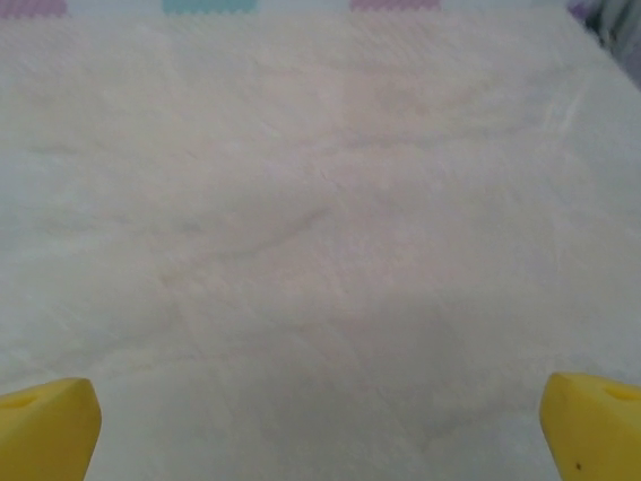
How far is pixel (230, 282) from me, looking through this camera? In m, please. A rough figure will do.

Roughly 0.22 m.

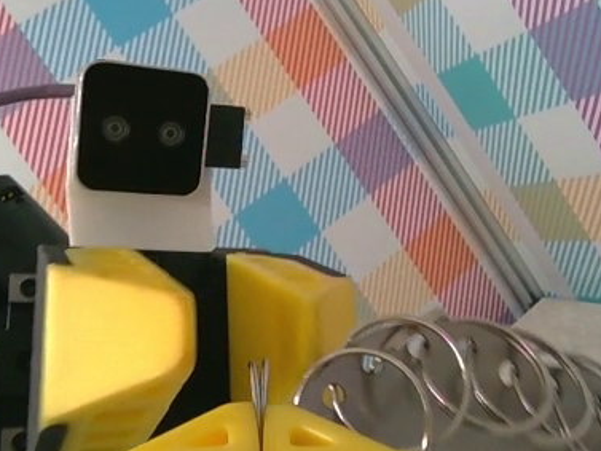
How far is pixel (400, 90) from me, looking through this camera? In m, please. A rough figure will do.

Roughly 0.87 m.

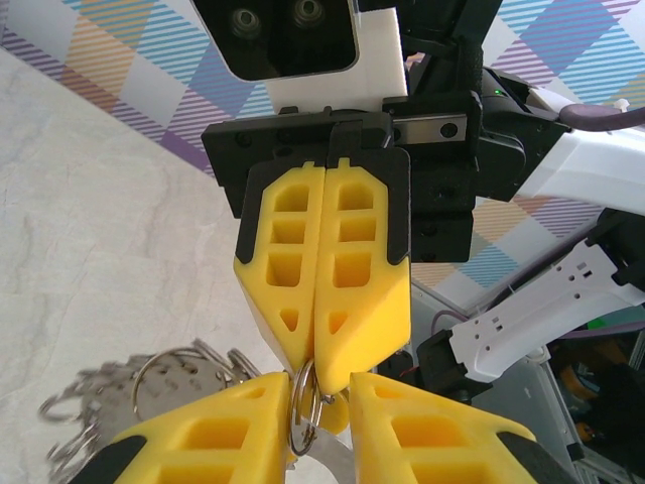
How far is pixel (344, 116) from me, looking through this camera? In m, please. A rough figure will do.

Roughly 0.14 m.

